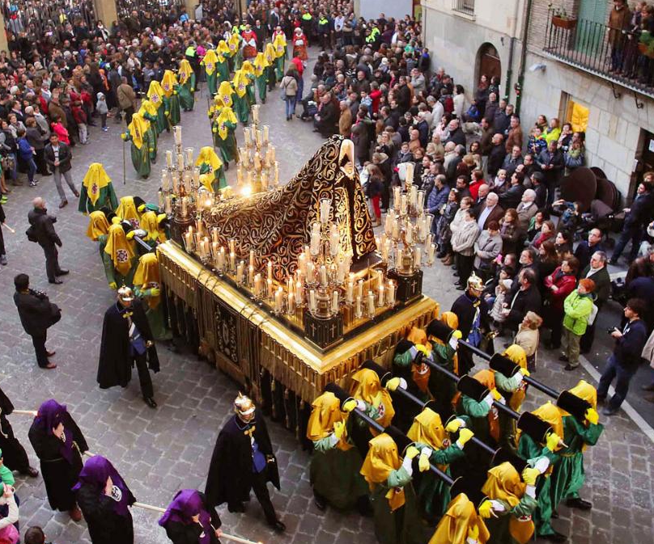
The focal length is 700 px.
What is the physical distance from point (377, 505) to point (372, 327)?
2027 mm

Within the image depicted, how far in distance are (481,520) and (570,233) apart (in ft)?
21.3

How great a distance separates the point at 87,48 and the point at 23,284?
16077 mm

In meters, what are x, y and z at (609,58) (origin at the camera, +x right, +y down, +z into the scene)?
(5.36, -4.07, 13.27)

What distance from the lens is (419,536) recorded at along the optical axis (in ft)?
21.9

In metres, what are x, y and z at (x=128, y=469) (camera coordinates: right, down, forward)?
(-2.23, 2.22, 7.87)

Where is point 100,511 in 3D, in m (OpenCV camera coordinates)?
(-1.99, 2.10, 6.15)

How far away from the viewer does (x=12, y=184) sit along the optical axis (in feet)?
51.6

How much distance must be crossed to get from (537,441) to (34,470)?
5484 millimetres

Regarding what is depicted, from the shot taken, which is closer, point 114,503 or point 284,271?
point 114,503

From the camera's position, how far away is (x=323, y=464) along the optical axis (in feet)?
22.9

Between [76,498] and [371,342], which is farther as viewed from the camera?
[371,342]

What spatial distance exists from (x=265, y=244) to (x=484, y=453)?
11.4ft

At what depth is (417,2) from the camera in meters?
28.5

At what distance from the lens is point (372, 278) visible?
26.6ft

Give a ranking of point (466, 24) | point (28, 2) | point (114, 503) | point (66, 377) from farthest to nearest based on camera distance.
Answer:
point (28, 2) > point (466, 24) > point (66, 377) > point (114, 503)

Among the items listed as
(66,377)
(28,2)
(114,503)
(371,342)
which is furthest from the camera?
(28,2)

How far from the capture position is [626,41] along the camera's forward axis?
12.3 metres

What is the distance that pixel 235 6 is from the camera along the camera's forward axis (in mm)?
34437

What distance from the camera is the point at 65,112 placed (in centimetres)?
1705

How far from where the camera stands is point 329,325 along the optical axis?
24.2 feet

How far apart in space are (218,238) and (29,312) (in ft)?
8.73

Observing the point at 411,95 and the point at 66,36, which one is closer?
the point at 411,95
